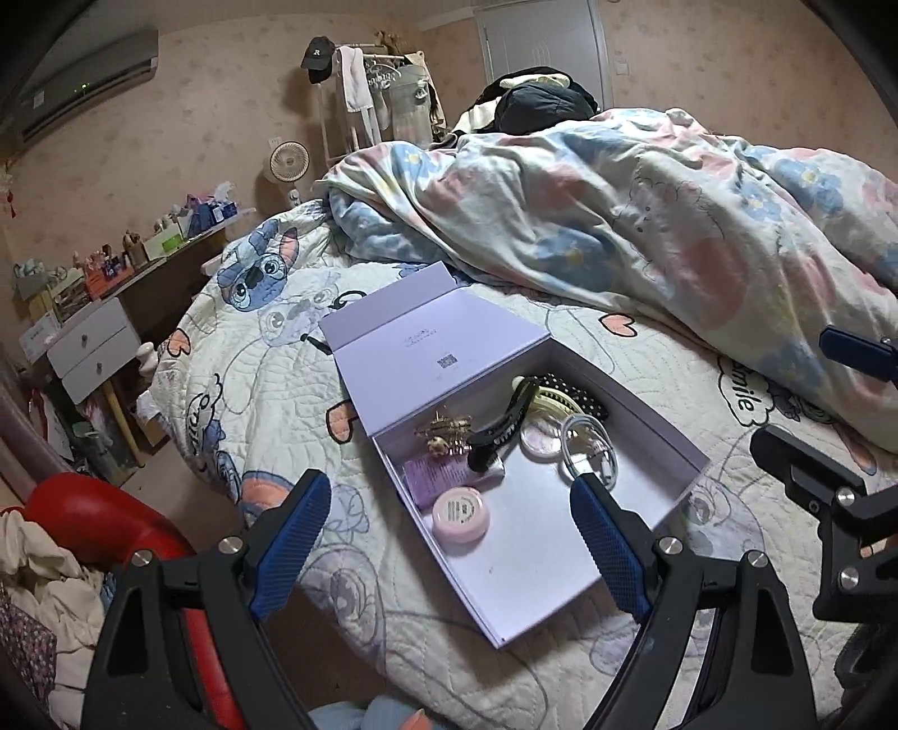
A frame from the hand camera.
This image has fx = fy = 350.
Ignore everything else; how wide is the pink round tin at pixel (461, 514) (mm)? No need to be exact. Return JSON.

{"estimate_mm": 51}

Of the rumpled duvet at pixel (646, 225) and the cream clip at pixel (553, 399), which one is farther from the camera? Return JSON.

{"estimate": "rumpled duvet"}

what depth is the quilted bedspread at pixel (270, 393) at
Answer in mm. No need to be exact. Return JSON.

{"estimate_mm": 443}

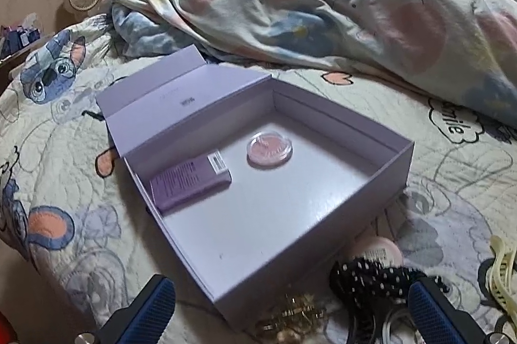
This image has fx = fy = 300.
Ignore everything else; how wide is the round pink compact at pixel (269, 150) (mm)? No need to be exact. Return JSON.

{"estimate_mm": 54}

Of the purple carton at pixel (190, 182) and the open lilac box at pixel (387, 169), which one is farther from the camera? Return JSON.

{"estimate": "purple carton"}

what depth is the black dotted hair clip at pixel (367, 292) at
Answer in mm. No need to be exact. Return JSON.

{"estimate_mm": 202}

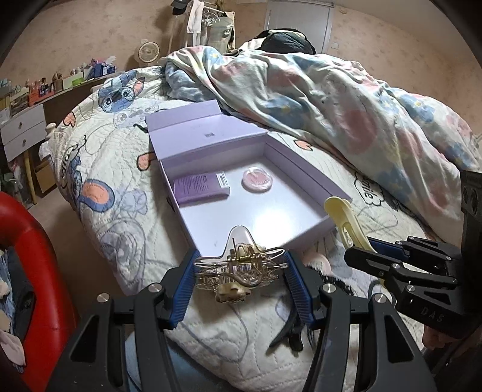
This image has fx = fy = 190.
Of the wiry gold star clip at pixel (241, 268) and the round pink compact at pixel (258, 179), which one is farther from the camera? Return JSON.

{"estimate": "round pink compact"}

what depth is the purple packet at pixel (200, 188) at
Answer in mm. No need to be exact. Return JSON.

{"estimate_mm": 296}

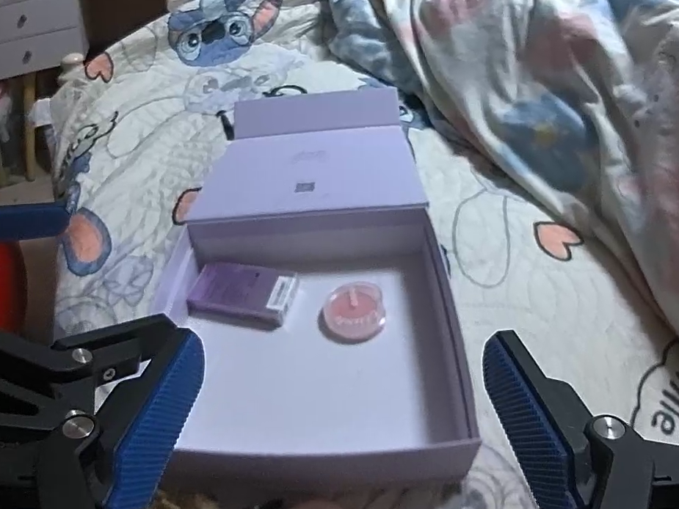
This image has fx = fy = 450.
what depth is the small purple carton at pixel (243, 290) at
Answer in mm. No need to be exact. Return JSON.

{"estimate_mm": 378}

